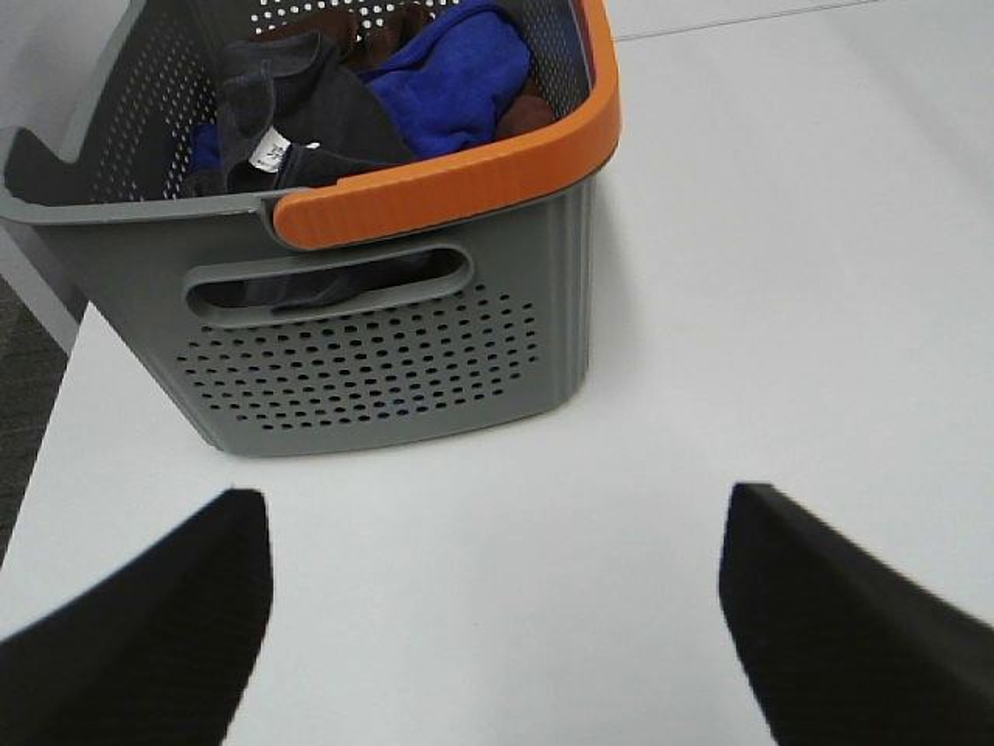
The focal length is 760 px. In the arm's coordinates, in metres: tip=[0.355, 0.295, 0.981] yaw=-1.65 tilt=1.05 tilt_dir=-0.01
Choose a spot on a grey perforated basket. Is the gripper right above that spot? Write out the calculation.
Grey perforated basket: at (375, 366)
Where the gripper would land: below the image
Offset right in the image ≈ -0.074 m
Offset up in the image ≈ 0.174 m
Image right, in the arm's axes = (cos(yaw), sin(yaw)) = (cos(-1.65), sin(-1.65)) = (-0.079, -0.997)
Image up, in the arm's axes = (-sin(yaw), cos(yaw)) = (0.997, -0.079)
Move = offset right × image right + offset up × image up = -0.074 × (-0.079, -0.997) + 0.174 × (0.997, -0.079) = (0.179, 0.060) m
New position = tip + move = (0.355, 0.295) + (0.179, 0.060) = (0.534, 0.355) m
Distance to move = √(0.179² + 0.060²) = 0.189 m
Lined up (within 0.02 m)? 0.189 ≥ 0.02, so no
